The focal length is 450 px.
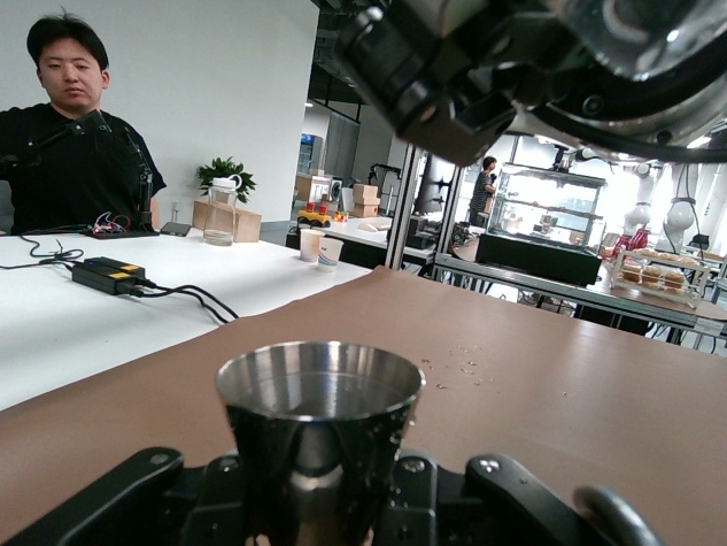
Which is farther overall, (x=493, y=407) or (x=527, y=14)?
(x=493, y=407)

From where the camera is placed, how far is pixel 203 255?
1172 mm

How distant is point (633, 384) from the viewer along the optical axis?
77.5 centimetres

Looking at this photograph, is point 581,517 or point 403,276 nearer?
point 581,517

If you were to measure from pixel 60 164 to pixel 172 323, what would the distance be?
1026mm

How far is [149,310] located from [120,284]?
0.092 metres

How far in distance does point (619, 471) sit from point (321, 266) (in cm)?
90.1

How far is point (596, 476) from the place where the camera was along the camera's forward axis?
0.477 m

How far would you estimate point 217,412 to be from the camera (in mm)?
469

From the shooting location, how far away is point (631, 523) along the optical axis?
0.265ft

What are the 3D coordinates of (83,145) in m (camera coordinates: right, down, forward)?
(-0.892, -0.406, 1.418)

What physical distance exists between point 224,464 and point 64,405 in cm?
41.9

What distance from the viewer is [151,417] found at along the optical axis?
0.439m

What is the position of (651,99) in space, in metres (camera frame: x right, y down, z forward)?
(0.133, -0.080, 0.203)

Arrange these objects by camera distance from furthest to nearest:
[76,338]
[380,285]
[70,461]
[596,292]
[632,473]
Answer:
[596,292], [380,285], [76,338], [632,473], [70,461]

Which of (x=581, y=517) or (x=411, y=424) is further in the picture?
(x=411, y=424)

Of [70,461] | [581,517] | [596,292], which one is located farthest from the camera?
[596,292]

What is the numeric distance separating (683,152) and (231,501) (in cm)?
24.4

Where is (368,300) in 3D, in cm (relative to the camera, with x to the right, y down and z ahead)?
(1.1, 6.1, 99.3)

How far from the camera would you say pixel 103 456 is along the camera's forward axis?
0.374 m

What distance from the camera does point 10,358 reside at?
1.691 ft

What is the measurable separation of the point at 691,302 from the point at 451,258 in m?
0.949

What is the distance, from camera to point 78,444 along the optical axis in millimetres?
383
